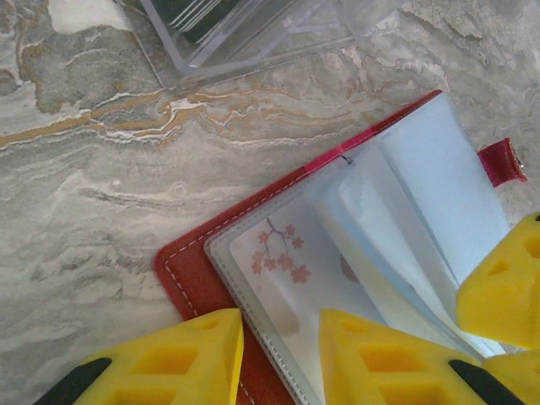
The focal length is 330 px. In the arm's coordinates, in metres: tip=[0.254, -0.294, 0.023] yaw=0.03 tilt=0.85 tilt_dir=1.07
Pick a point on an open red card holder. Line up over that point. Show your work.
Open red card holder: at (192, 271)
Going straight down, the gripper lands at: (267, 325)
Gap right in the picture ≈ -0.023 m
Gap up in the picture ≈ 0.016 m
Picture right, in the arm's axes = (cos(yaw), sin(yaw)) = (cos(0.03), sin(0.03)) = (1.000, 0.030)
Picture up, in the arm's axes = (-sin(yaw), cos(yaw)) = (-0.030, 1.000)
Move = gap right * picture right + gap up * picture up = -0.023 * (1.000, 0.030) + 0.016 * (-0.030, 1.000) = (-0.023, 0.015) m
Goal = tip + move = (0.254, -0.294) + (-0.023, 0.015) = (0.231, -0.279) m
Distance to move = sqrt((-0.023)^2 + 0.015^2) = 0.027 m
Already lined up (within 0.02 m)? 0.027 >= 0.02, so no
